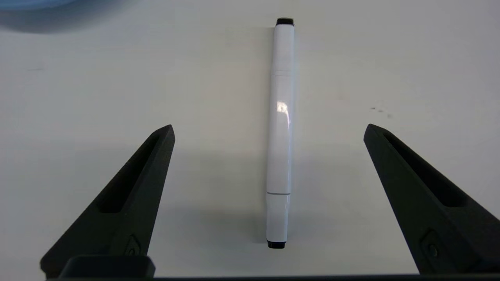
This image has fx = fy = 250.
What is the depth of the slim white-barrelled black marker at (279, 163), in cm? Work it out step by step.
True size ≈ 15.7 cm
Edge pixels: (277, 247), (283, 18)
Size in the image = √((283 - 277)² + (247 - 18)²) = 229 px
Distance from the camera = focal length · true size / size in the image = 250 · 15.7 / 229 = 17.1 cm
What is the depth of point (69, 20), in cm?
18.8
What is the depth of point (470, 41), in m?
0.184
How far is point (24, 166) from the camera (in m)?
0.185
